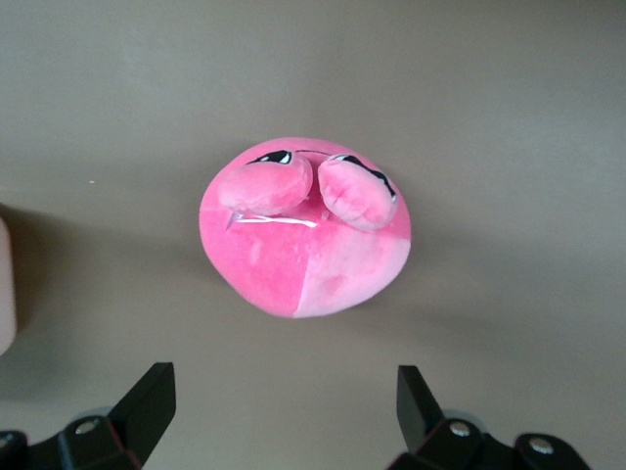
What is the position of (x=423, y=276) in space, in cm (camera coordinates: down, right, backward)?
(4.4, 11.7, -41.3)

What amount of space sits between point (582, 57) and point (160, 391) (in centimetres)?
44.3

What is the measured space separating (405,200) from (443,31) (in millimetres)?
164

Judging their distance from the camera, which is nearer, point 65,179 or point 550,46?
point 550,46

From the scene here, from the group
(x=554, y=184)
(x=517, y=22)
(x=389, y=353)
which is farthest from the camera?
(x=389, y=353)

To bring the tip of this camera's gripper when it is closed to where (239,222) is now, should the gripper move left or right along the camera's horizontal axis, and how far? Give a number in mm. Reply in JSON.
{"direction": "left", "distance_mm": 47}

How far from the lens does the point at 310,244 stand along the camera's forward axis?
0.882 feet

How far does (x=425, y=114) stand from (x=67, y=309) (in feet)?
1.510

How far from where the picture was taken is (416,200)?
395 millimetres

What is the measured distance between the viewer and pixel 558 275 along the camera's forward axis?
0.405m

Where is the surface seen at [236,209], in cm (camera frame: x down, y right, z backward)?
(-1.7, -4.8, -23.2)

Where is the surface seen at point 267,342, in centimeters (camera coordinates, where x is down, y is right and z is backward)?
(12.3, -5.6, -44.1)

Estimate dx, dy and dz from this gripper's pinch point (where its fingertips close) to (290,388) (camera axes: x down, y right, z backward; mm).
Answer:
(122, -19, -289)

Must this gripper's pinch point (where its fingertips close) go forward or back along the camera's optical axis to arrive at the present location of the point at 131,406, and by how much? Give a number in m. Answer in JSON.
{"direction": "back", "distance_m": 0.047}

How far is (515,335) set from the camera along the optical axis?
1.388ft

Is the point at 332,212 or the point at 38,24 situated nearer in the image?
the point at 332,212

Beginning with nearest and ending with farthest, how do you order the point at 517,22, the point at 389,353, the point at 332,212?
the point at 332,212, the point at 517,22, the point at 389,353

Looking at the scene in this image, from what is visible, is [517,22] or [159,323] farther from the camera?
[159,323]

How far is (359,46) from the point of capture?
1.195ft

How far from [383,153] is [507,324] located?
0.236 metres

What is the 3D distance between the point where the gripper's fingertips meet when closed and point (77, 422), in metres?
0.081

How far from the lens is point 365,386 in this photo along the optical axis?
44.7 centimetres

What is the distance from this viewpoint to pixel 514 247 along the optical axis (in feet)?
1.315

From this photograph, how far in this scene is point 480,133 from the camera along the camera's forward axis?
0.377 m

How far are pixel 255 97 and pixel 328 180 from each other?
19.3 centimetres

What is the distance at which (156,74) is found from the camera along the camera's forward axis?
1.243ft

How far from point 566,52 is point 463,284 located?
247mm
